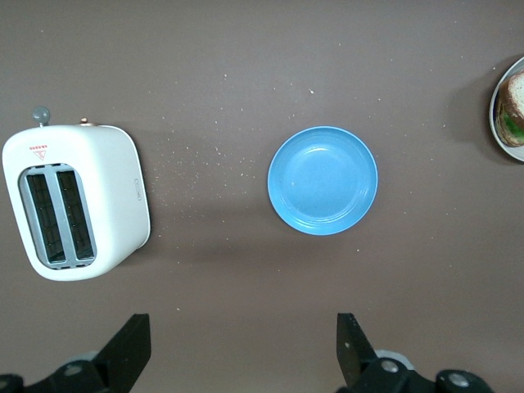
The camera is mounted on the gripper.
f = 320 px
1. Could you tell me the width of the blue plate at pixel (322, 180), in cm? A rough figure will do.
approximately 20 centimetres
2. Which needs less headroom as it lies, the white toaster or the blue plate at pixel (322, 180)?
the blue plate
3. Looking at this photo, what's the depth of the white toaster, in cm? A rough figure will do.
approximately 45 centimetres
